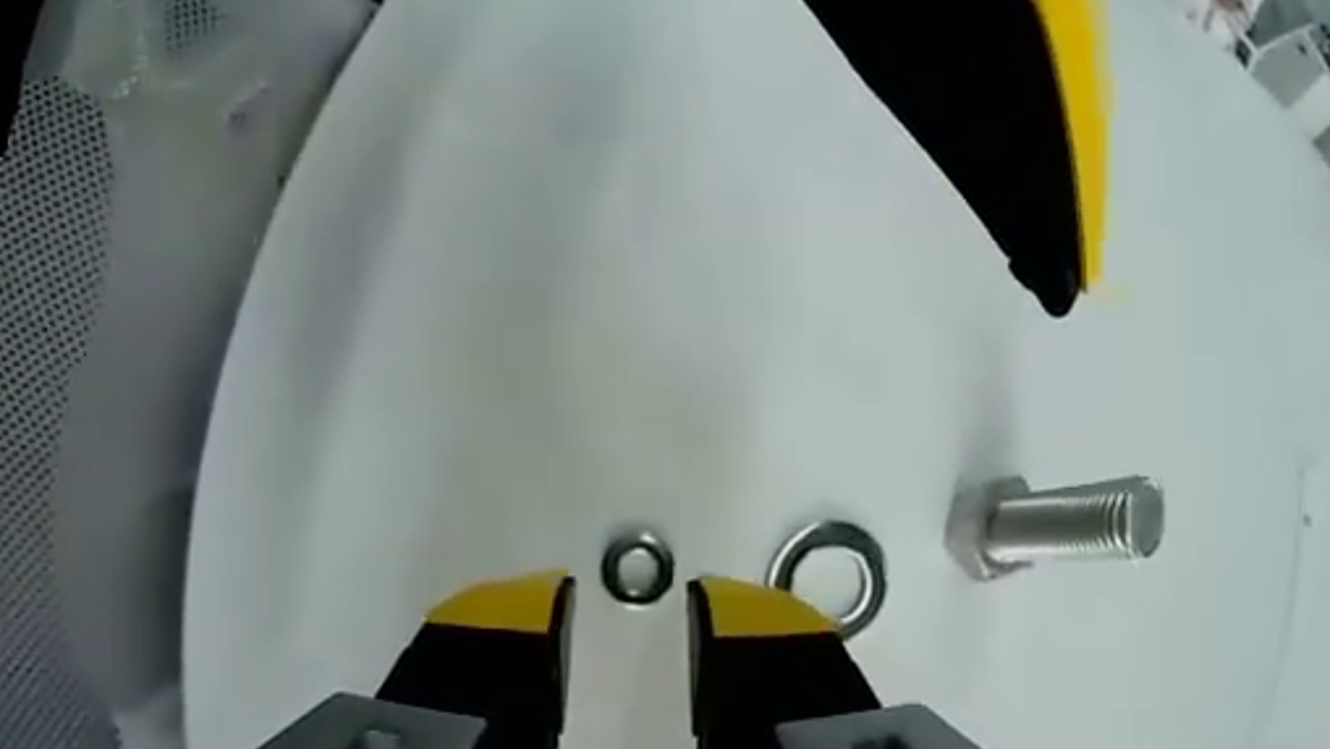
Q1. In a list sorted by decreasing x-coordinate, would an object exactly at the image centre come after or before the upright steel bolt at (x=1053, y=527)?
A1. after

Q2. After rotating the image 360 degrees, is the upright steel bolt at (x=1053, y=527) on the left or right of the large washer at (x=826, y=569)?
A2. right

Q3. If someone said the small washer at (x=637, y=564) is farther from the camera than the upright steel bolt at (x=1053, y=527), would they be right or wrong?
A3. right

Q4. Suppose scene points in front of the lens get negative z values. Which object's z is the minimum of the two, the small washer at (x=637, y=564) or the upright steel bolt at (x=1053, y=527)?
A4. the small washer

